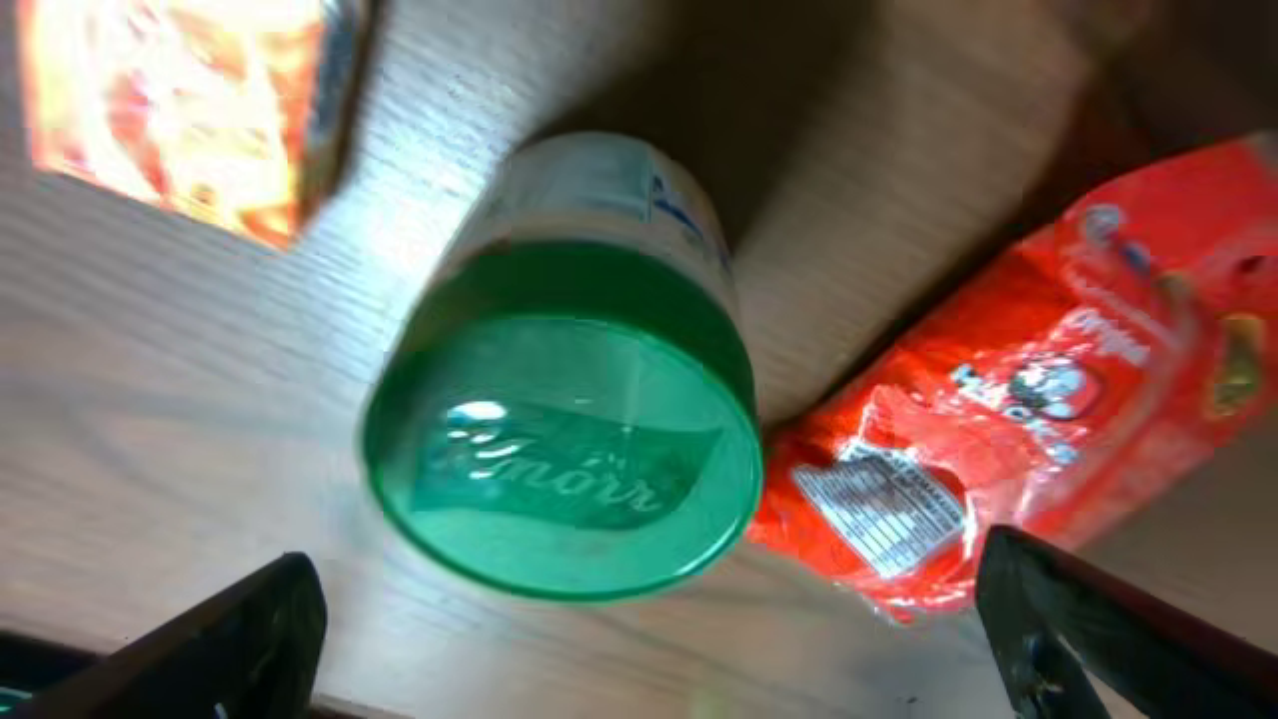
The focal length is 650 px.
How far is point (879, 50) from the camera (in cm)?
14.4
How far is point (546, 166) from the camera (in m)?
0.139
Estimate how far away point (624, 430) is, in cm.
10.3
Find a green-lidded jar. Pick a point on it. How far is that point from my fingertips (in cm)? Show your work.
Where the fingertips would meet: at (631, 594), depth ≈ 9.5 cm
Green-lidded jar: at (566, 460), depth ≈ 10.5 cm
Ahead = object depth - fingertip depth = 10.5 - 9.5 = 1.0 cm
Right of the fingertips ≈ -1.1 cm
Down from the fingertips ≈ -1.8 cm
Straight-line distance = √(ahead² + right² + down²) = √(1.0² + (-1.1)² + (-1.8)²) = 2.3 cm
